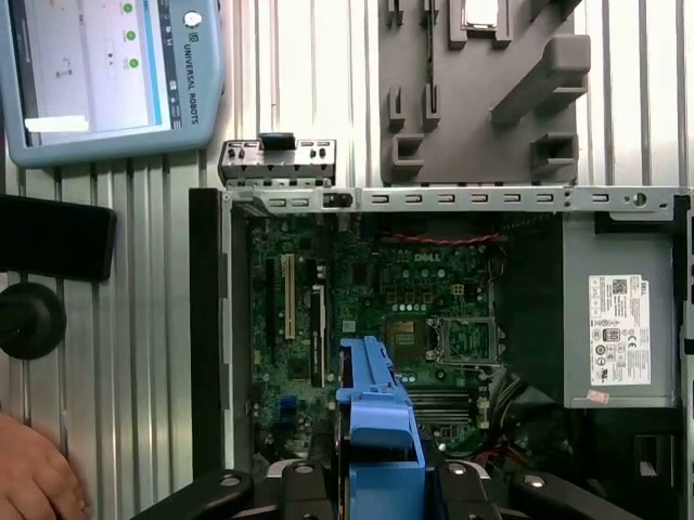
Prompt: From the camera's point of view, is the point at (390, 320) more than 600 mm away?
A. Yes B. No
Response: B.

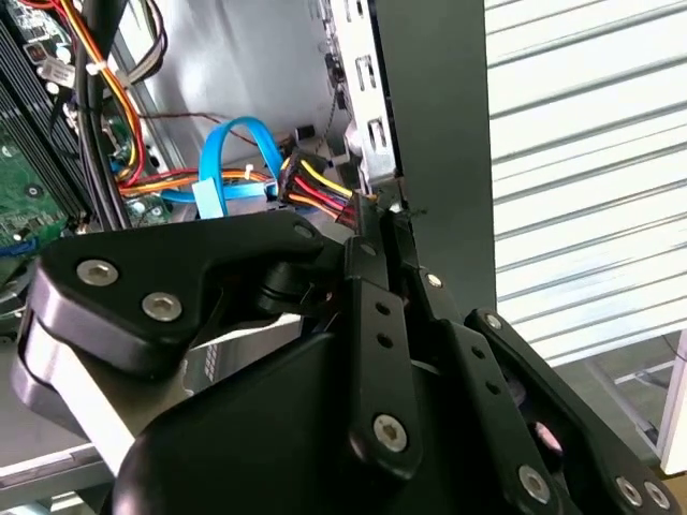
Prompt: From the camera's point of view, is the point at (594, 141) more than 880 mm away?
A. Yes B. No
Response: B.

